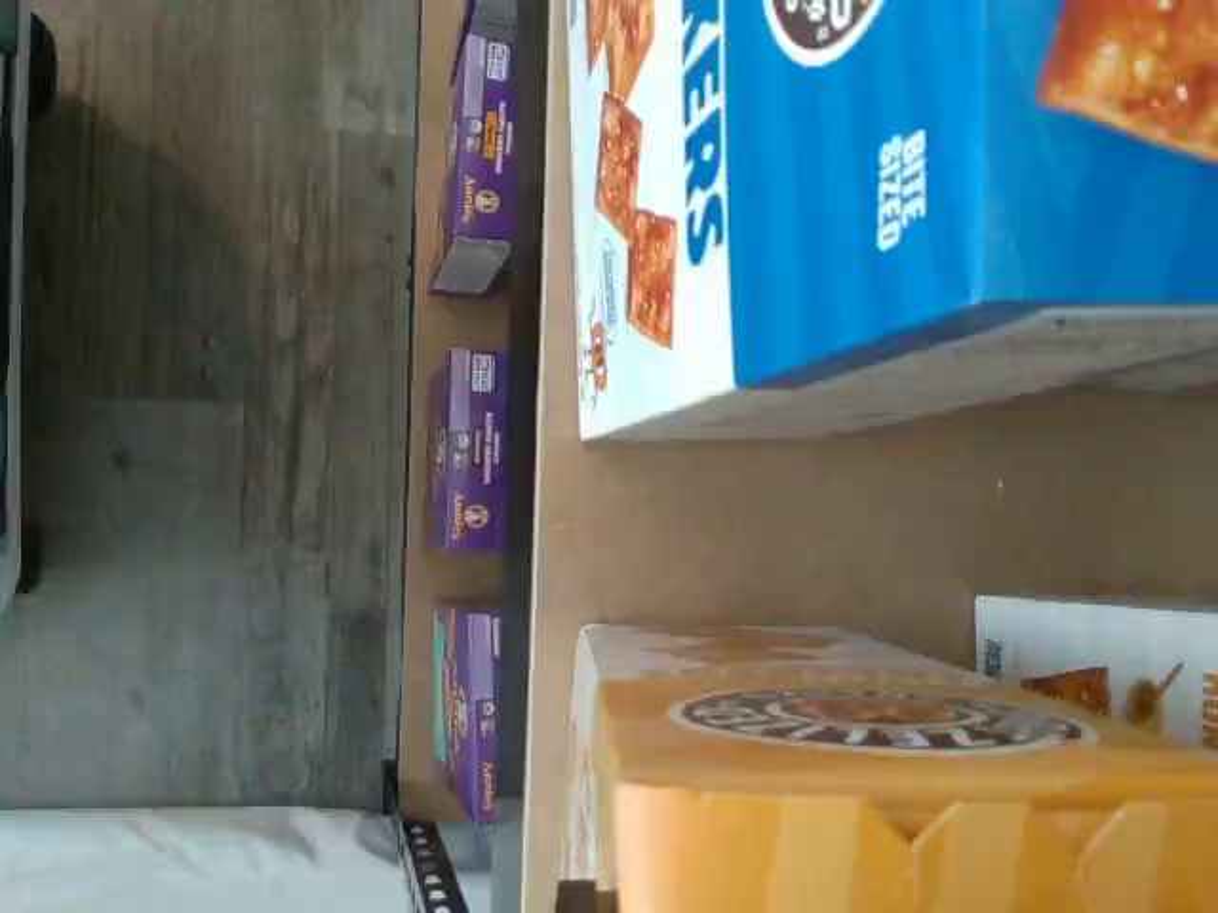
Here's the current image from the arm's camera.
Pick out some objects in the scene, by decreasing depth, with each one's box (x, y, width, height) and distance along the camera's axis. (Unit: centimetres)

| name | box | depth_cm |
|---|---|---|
| purple box | [430, 30, 86, 265] | 78.6 |
| purple box | [424, 348, 84, 204] | 77.6 |
| purple box | [438, 607, 63, 217] | 77.2 |
| white snack box | [976, 595, 242, 154] | 28.2 |
| blue cracker box | [565, 0, 653, 437] | 17.4 |

